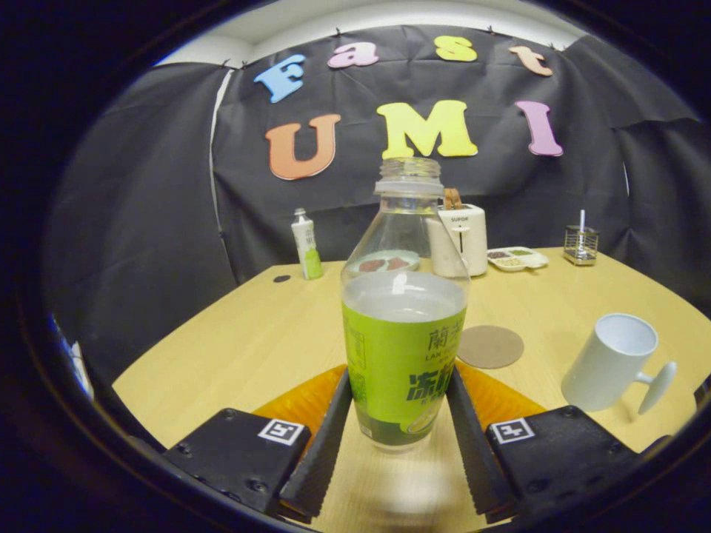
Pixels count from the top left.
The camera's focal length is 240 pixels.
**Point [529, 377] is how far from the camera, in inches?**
around 6.9 inches

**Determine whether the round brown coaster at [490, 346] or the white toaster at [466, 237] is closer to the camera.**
the round brown coaster

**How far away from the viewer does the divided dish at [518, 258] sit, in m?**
around 0.489 meters

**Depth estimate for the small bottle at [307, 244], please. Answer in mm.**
around 602 millimeters

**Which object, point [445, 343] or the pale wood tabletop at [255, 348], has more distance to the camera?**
the pale wood tabletop at [255, 348]

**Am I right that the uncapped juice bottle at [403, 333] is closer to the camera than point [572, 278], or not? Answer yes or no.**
yes

